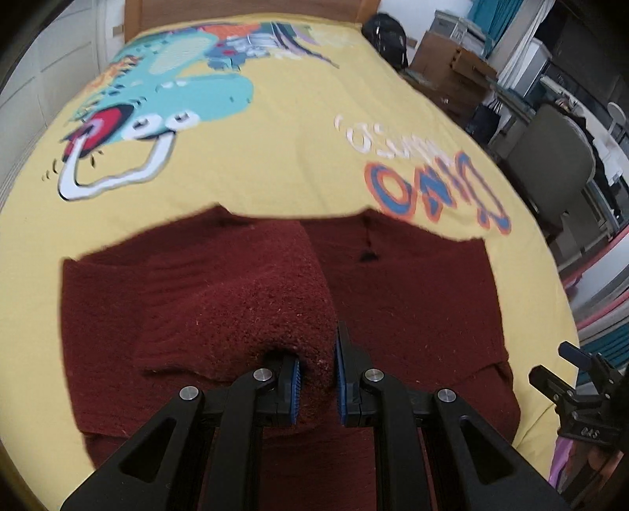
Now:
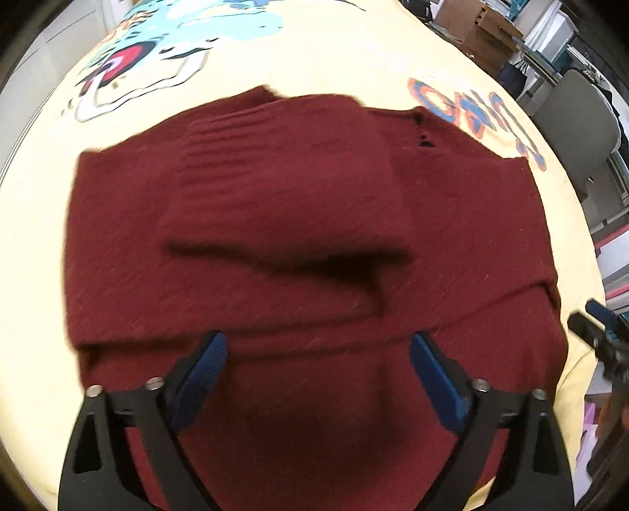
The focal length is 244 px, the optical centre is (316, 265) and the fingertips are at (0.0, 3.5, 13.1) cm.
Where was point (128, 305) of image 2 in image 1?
[116, 411]
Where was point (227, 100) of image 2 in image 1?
[183, 222]
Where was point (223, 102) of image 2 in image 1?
[181, 224]
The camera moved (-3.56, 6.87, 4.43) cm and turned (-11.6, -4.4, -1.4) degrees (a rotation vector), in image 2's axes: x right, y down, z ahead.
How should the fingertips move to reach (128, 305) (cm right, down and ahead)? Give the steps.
Same point in image 1: (116, 411)
Lens distortion: too large to triangulate
Depth by eye: about 11.3 cm
Right of the camera: about -11.3 cm
Down from the camera: about 2.4 cm
Offset = (right, down, depth) - fingertips = (-11.3, 2.4, 11.3) - (0.0, 3.5, 13.1) = (-11.3, -1.1, -1.8) cm
Between the fingers? no
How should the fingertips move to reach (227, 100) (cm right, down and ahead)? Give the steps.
Same point in image 1: (183, 222)
Lens distortion: too large to triangulate
Depth by eye: about 18.9 cm
Right of the camera: about -8.9 cm
Down from the camera: about -16.4 cm
Offset = (right, down, depth) - fingertips = (-8.9, -16.4, 18.9) - (0.0, 3.5, 13.1) = (-8.9, -19.9, 5.8) cm
Between the fingers? no
